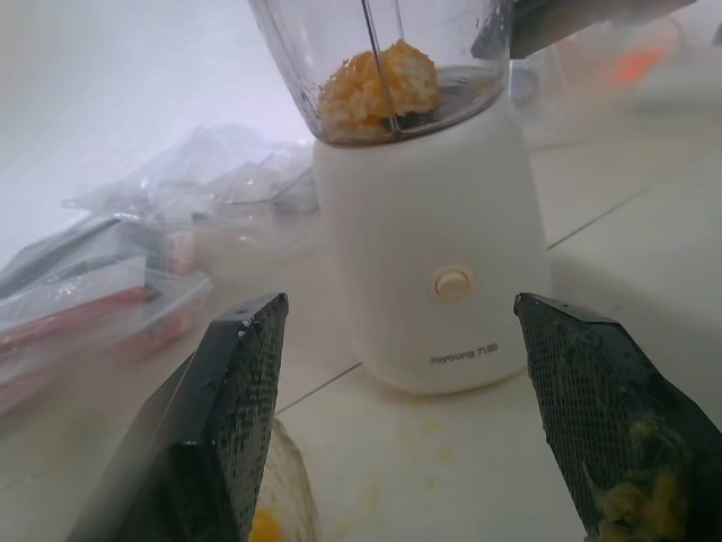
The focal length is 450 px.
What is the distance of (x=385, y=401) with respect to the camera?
25.9 centimetres

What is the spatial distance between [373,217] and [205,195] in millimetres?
345

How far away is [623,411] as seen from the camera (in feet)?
0.210

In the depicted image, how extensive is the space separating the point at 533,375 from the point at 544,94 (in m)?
0.554

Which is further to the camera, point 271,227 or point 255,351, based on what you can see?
point 271,227

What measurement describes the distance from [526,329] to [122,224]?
460 millimetres

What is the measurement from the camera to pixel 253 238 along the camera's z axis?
1.581 feet

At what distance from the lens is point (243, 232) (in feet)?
1.585

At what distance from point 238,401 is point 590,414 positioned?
5.6 cm

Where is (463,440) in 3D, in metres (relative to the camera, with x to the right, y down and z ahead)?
(0.054, 0.084, 0.225)

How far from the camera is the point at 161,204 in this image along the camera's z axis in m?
0.484

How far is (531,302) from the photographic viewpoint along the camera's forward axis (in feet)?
0.318

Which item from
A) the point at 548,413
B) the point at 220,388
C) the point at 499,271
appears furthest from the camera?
the point at 499,271

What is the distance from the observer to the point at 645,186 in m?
0.387

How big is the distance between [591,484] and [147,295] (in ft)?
1.191

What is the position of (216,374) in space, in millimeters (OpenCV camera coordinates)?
(-21, 15, 66)

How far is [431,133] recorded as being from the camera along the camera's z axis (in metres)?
0.195

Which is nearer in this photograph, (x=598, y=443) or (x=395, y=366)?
(x=598, y=443)

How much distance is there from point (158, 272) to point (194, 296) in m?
0.045

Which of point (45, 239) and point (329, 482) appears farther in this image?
point (45, 239)

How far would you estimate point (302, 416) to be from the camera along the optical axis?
26.5 centimetres

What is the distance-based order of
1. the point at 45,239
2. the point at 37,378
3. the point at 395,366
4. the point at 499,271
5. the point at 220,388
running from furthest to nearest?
the point at 45,239
the point at 37,378
the point at 395,366
the point at 499,271
the point at 220,388

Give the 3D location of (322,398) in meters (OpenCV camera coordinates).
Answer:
(-0.021, 0.076, 0.273)
